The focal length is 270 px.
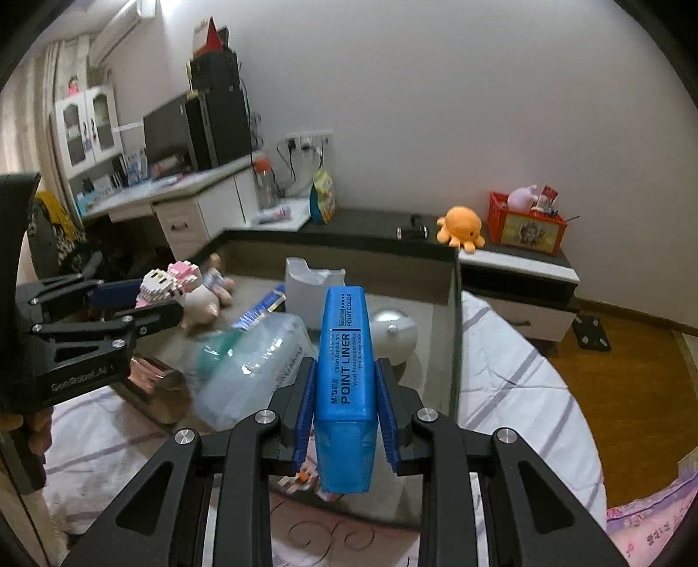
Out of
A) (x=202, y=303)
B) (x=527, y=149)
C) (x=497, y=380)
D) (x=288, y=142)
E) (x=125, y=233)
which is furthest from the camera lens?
(x=125, y=233)

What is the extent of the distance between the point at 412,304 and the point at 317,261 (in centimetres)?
11.1

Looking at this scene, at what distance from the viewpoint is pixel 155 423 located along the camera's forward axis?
0.124 metres

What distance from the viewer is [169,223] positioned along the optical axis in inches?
37.35

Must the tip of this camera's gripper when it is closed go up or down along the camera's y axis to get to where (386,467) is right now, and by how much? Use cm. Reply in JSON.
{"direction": "down", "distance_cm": 7.0}

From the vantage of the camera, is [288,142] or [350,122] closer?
[350,122]

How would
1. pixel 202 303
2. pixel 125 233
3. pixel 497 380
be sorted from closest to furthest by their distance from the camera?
pixel 497 380
pixel 202 303
pixel 125 233

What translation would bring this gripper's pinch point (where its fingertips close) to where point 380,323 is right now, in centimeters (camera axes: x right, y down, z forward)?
(2.4, -2.0, 5.2)

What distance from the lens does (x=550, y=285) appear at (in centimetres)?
79.5

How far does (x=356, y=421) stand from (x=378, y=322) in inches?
3.91

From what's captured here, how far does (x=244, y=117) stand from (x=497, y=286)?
1324 millimetres

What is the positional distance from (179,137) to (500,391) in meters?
1.639

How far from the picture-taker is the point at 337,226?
3.642 ft

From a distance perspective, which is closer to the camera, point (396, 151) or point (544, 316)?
point (544, 316)

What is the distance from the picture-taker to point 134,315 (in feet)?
0.404

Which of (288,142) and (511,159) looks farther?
(288,142)

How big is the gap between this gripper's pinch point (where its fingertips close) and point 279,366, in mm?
42

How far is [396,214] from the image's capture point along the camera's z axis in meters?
1.167

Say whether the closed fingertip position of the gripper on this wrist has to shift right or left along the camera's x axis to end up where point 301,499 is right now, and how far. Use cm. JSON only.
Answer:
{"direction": "left", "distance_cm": 2.0}

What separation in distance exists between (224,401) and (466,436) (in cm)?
11.6

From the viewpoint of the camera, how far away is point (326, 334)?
119 mm

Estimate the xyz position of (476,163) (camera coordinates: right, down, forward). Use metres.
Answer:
(0.567, -0.579, 0.942)

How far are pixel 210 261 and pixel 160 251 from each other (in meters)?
2.317

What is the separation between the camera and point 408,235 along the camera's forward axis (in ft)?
3.175

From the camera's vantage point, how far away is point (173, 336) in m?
0.242

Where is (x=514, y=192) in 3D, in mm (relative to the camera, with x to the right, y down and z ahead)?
(688, -427, 858)

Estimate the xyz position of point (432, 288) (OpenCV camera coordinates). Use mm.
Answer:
(88, -11, 258)
